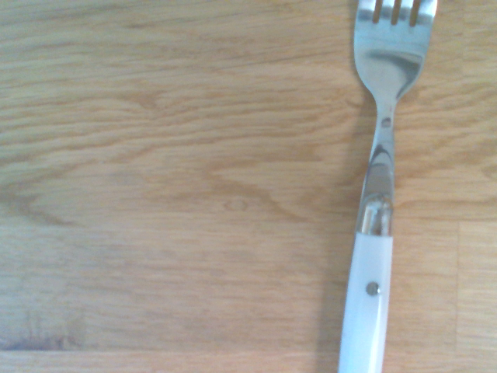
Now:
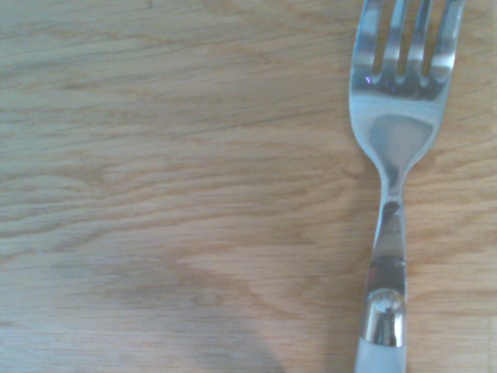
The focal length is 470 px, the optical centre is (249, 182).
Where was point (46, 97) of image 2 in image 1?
[111, 35]
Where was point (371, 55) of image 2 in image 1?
[372, 8]
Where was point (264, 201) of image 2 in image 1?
[284, 125]
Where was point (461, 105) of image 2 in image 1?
[441, 52]
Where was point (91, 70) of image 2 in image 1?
[149, 14]
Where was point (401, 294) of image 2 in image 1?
[389, 198]
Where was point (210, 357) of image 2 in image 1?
[235, 251]
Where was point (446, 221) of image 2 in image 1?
[427, 143]
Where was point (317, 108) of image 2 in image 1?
[329, 51]
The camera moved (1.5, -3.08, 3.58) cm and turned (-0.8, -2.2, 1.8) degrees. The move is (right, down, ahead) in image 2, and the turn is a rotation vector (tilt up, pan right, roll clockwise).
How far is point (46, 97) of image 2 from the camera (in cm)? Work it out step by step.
In image 1: (111, 35)
Lens distortion: small
With the camera's turn undone = (111, 35) rotated by (0.8, 2.2, -1.8) degrees = (125, 33)
Disparity in x = 125 − 46 = 79 px
Pixels from centre = 125 − 249 = -124 px
Depth = (focal length × move right − pixels from centre × move ahead) / disparity = (470 × 1.5 − (-124) × 3.58) / 79 = (705 − (-443.92)) / 79 = 1148.92 / 79 = 14.5 cm
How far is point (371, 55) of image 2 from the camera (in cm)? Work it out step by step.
In image 1: (372, 8)
Lens distortion: small
With the camera's turn undone = (372, 8) rotated by (0.8, 2.2, -1.8) degrees = (386, -6)
Disparity in y = -6 − 55 = -61 px
Pixels from centre = -6 − 182 = -188 px
Depth = (focal length × move down − pixels from centre × move ahead) / disparity = (470 × (-3.08) − (-188) × 3.58) / (-61) = (-1447.6 − (-673.04)) / (-61) = -774.56 / (-61) = 12.7 cm
